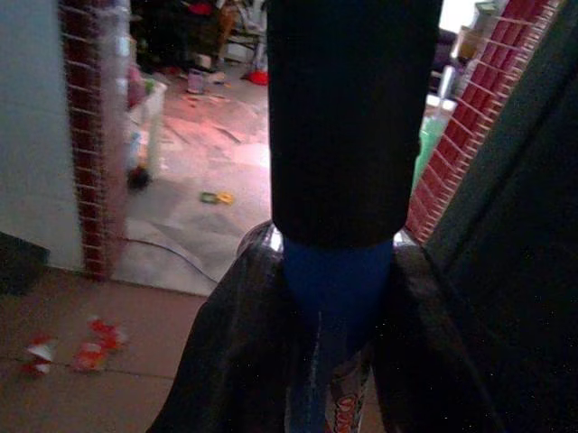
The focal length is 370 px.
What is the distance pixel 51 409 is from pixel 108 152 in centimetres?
60.4

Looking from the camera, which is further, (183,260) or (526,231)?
(183,260)

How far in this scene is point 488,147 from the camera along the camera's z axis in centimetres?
89.3

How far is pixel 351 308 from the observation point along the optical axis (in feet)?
0.22

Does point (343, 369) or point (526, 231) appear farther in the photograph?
point (526, 231)

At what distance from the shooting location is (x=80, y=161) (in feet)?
2.94

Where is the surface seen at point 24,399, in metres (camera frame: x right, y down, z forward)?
(-0.584, 0.415, 0.819)

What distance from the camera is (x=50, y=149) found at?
2.921ft

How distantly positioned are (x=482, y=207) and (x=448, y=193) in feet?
0.31

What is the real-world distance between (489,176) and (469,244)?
0.678 feet

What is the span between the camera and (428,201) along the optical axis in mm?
1090

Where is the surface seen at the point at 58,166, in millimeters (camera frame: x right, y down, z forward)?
(-573, -111, 914)

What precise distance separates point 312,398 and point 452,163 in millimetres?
1036

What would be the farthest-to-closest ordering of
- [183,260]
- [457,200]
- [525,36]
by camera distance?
1. [183,260]
2. [457,200]
3. [525,36]

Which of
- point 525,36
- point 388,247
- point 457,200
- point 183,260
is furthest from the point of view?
point 183,260

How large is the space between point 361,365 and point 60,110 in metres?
0.96

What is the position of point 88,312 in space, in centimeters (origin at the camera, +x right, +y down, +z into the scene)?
(-55.0, 27.8, 101.0)

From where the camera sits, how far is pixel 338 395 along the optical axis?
0.248 ft

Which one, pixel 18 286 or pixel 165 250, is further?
pixel 165 250

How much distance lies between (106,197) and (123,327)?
35.4cm

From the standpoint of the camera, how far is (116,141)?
3.216ft

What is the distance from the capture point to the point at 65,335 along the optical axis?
94.5 centimetres

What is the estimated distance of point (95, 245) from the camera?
104.1 centimetres
